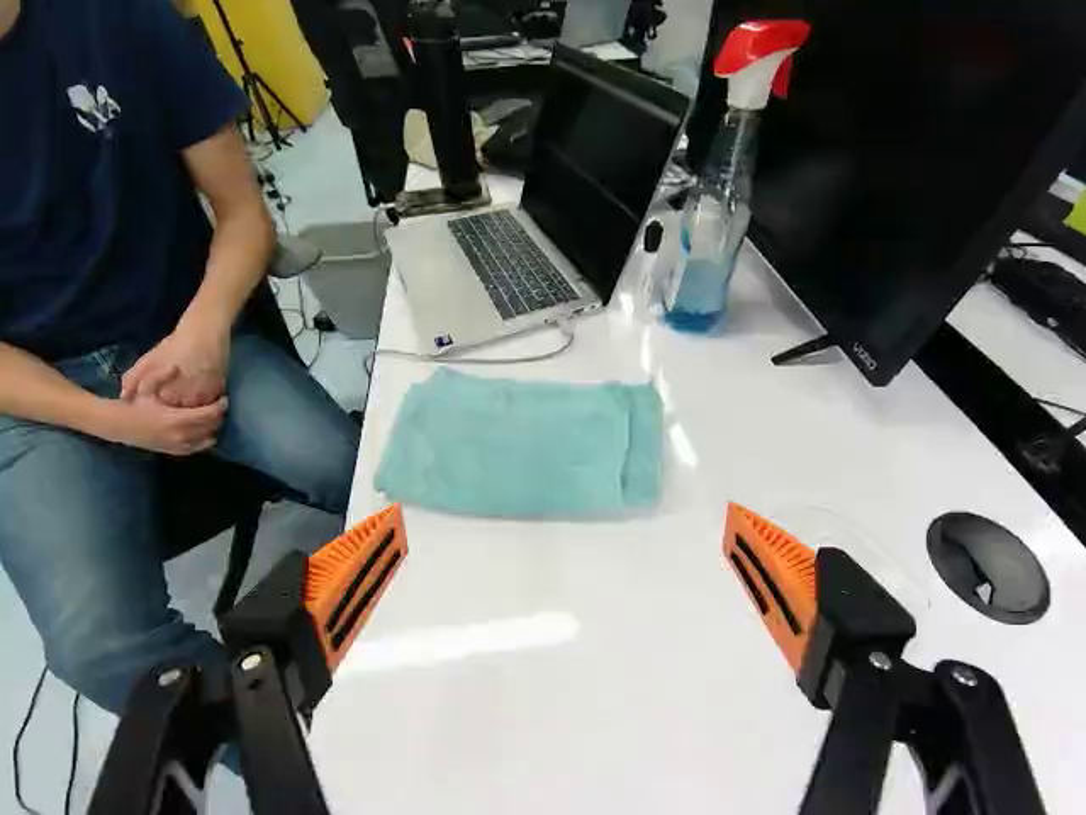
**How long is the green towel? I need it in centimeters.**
24.3 cm

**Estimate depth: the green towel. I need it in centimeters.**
35.6 cm

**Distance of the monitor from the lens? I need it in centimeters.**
30.1 cm

